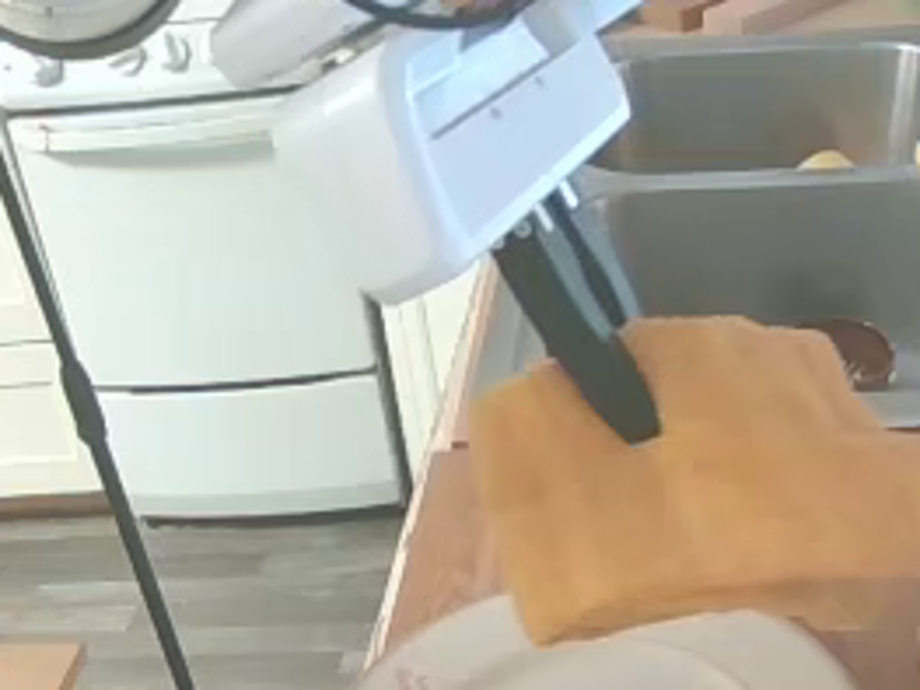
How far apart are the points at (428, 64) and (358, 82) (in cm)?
4.0
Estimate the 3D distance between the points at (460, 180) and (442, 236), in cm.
2.9
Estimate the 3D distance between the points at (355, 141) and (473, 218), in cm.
4.7
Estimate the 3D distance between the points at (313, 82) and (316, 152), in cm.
2.2
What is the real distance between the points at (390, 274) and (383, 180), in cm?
3.0
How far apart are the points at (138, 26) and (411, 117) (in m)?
0.171
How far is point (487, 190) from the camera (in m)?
0.449
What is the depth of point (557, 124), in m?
0.507
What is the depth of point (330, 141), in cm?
41.6
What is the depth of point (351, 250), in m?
0.427
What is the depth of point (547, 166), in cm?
49.0
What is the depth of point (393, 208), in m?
0.415
